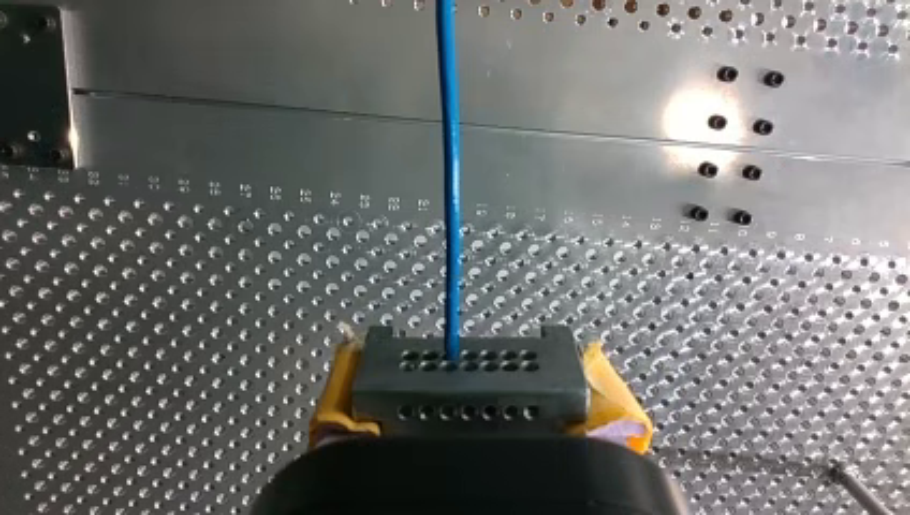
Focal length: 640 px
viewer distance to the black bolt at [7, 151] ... 420 mm
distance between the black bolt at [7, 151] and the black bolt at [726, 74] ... 464 mm
